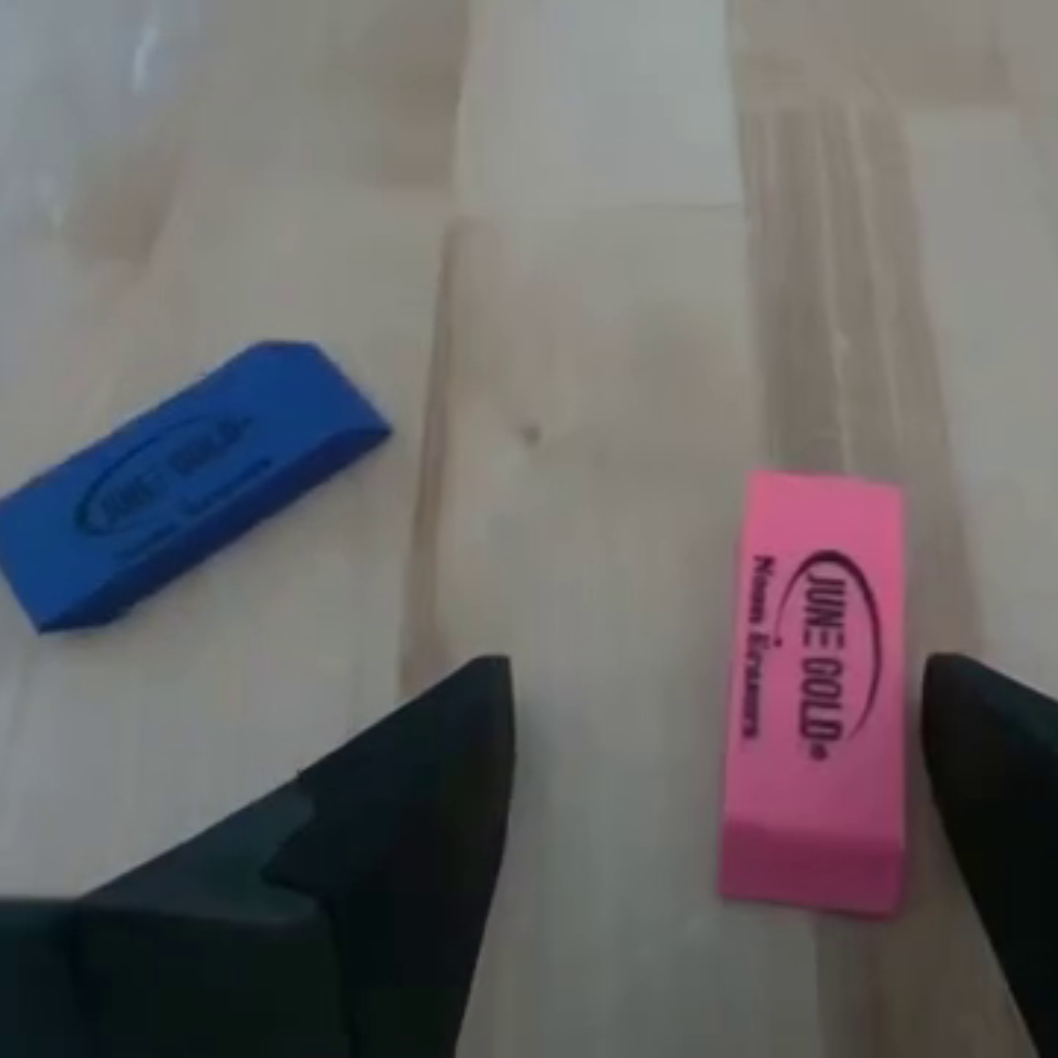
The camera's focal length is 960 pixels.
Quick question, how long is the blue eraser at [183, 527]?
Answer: About 4.8 centimetres.
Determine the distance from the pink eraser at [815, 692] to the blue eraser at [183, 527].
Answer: About 7.9 centimetres.
